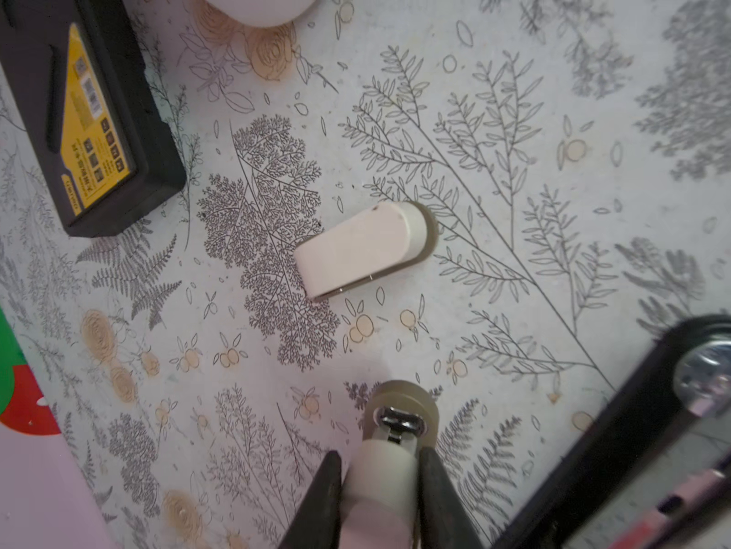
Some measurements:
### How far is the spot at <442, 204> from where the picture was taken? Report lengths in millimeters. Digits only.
140

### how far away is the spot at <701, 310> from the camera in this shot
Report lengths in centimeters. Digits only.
10.8

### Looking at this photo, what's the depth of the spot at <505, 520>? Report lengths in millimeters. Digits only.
145

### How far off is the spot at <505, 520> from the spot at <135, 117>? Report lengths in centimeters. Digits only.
28.0

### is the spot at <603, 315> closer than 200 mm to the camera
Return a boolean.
true

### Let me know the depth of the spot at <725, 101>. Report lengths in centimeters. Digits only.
10.1

